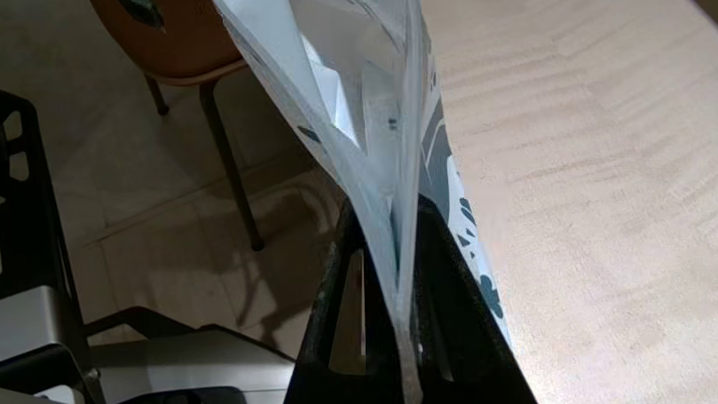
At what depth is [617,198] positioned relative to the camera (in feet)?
0.873

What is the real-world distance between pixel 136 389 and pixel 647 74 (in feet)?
2.342

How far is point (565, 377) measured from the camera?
0.761ft

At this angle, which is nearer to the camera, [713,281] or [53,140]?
[713,281]

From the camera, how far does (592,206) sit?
0.265 m

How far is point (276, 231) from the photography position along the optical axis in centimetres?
114.8

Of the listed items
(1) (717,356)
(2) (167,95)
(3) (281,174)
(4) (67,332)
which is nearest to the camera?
(1) (717,356)

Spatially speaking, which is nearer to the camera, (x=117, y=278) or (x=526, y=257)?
(x=526, y=257)

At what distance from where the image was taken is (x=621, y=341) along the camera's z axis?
0.777 feet

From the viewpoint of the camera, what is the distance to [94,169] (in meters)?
1.254

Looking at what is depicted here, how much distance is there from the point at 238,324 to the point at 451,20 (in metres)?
0.860

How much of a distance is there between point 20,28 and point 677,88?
5.338 feet

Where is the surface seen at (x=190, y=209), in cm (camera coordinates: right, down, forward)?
(-35.0, 1.5, 118.6)

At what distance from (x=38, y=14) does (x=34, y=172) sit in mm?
1207

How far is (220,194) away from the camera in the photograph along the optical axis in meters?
1.196

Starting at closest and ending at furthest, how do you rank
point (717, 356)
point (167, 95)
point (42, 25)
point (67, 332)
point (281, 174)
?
point (717, 356)
point (67, 332)
point (281, 174)
point (167, 95)
point (42, 25)

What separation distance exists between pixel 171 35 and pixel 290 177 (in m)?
0.495

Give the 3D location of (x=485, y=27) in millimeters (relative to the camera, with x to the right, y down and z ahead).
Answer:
(69, -95, 317)

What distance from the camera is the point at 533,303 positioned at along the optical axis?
0.247 meters

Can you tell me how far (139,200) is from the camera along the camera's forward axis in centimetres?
120.8

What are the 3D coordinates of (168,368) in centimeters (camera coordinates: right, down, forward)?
(-25.8, 22.7, 76.0)

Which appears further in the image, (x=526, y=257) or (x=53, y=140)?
(x=53, y=140)

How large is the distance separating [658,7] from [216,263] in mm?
952
